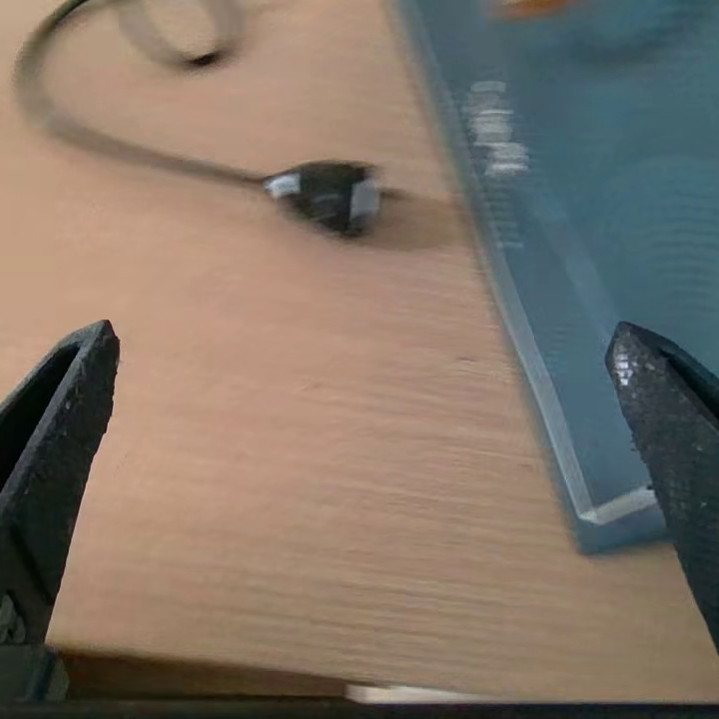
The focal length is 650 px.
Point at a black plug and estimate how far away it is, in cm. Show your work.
Location: (331, 193)
Opposite edges: (268, 192), (378, 202)
Apparent span = sqrt((378 - 268)^2 + (202 - 192)^2) = 110 px
Real span ≈ 5.0 cm
Depth = focal length * real span / apparent span = 650 * 5.0 / 110 = 29.5 cm
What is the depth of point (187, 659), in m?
0.20
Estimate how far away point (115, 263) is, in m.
0.27
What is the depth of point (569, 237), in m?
0.22
